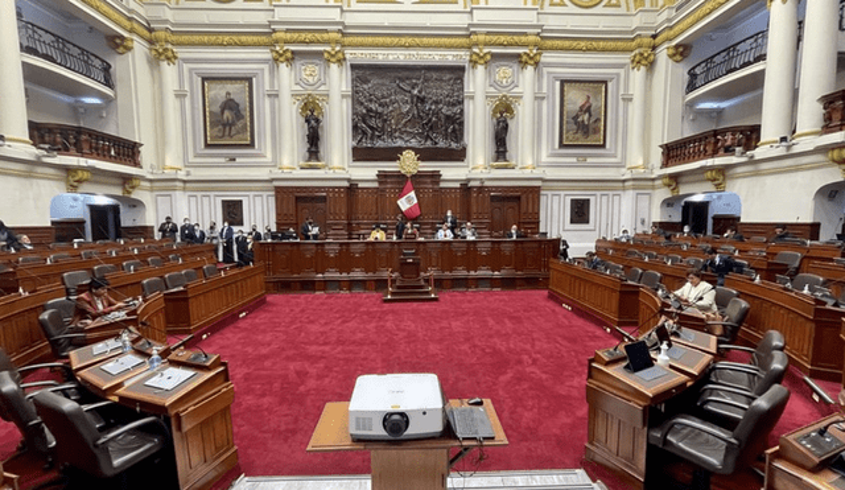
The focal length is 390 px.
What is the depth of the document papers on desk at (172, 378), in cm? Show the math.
Endpoints: (143, 384), (195, 372)
Actual size ≈ 35.2 cm
Apparent size = √((195 − 143)² + (384 − 372)²) = 53 px
Distance = focal length × actual size ÷ apparent size = 390 × 35.2 ÷ 53 = 259.0 cm
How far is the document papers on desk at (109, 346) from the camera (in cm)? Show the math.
Endpoints: (92, 349), (122, 343)
Actual size ≈ 24.4 cm
Apparent size = √((122 − 92)² + (349 − 343)²) = 31 px
Distance = focal length × actual size ÷ apparent size = 390 × 24.4 ÷ 31 = 307.0 cm
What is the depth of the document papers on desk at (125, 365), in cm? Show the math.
Endpoints: (104, 372), (140, 356)
Actual size ≈ 27.6 cm
Apparent size = √((140 − 104)² + (372 − 356)²) = 39 px
Distance = focal length × actual size ÷ apparent size = 390 × 27.6 ÷ 39 = 276.0 cm
